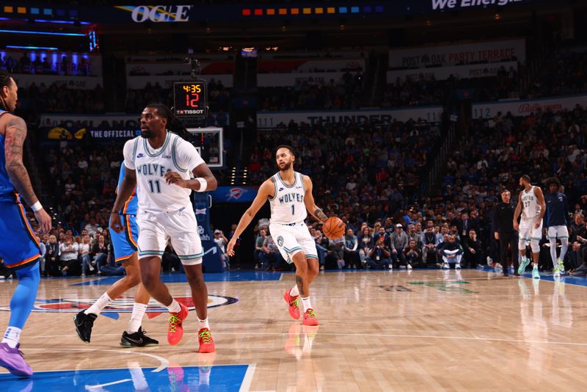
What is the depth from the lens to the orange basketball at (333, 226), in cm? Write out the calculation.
Edges: (322, 227), (345, 227)
Actual span across the view ~ 29.3 cm
Span in the image = 345 - 322 = 23 px
Focal length ~ 680 px
Distance from the camera = focal length * actual span / span in the image = 680 * 29.3 / 23 = 866.3 cm
